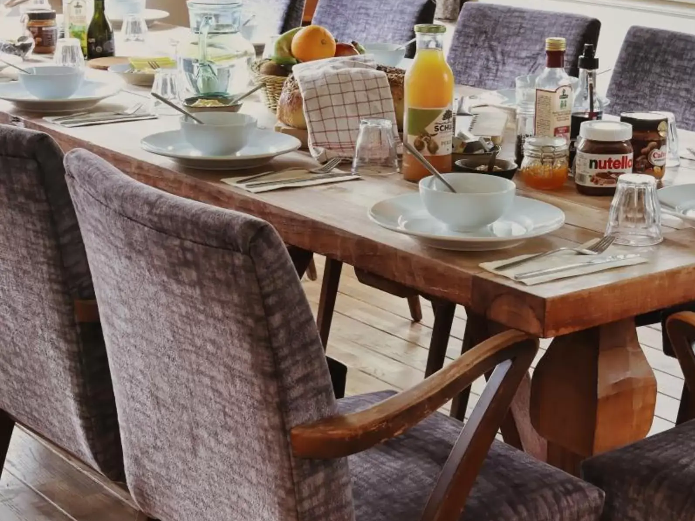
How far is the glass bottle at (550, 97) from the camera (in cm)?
206.4
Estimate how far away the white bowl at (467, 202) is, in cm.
171.6
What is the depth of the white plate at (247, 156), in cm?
218.6
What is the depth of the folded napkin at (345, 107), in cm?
225.6
